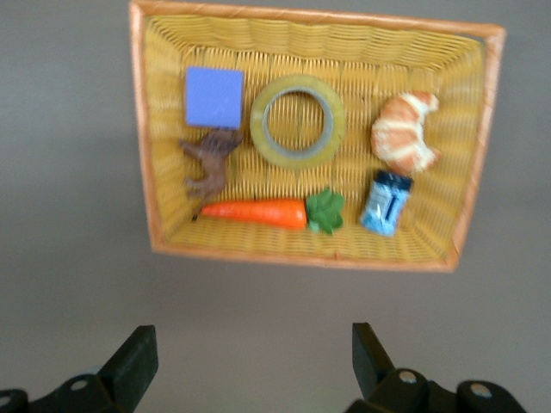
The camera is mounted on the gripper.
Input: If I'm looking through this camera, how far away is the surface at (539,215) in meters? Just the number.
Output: 0.463
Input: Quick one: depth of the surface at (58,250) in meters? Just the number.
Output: 0.484
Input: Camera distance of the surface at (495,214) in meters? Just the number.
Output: 0.463
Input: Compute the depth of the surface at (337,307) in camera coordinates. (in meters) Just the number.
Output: 0.506
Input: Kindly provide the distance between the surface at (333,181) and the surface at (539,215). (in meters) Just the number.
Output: 0.295
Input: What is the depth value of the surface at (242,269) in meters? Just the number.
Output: 0.490
